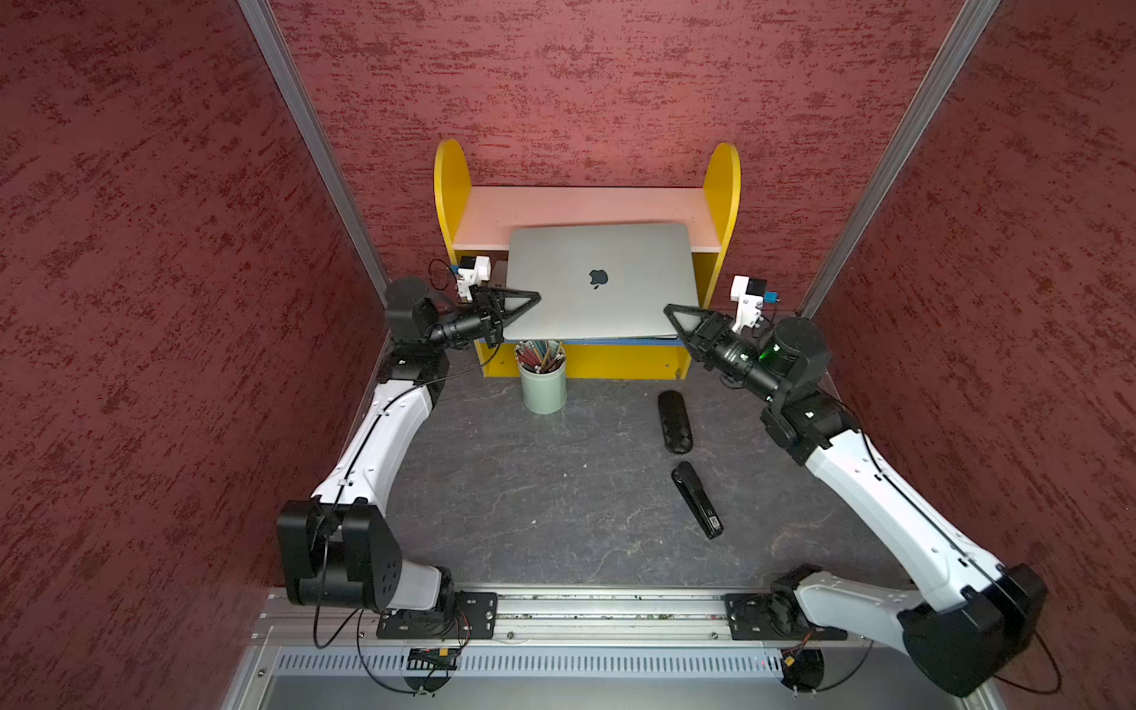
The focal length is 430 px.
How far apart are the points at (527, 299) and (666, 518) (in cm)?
53.0
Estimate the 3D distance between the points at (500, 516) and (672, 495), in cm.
35.9
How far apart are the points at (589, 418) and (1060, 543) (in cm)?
78.2
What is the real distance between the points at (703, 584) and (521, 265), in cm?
66.8
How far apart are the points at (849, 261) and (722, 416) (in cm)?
51.5
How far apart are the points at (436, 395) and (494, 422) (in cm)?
42.8
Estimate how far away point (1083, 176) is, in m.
0.579
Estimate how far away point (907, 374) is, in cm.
88.4
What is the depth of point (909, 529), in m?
0.432
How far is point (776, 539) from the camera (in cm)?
84.4
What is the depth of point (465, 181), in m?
0.886
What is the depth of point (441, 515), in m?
0.870
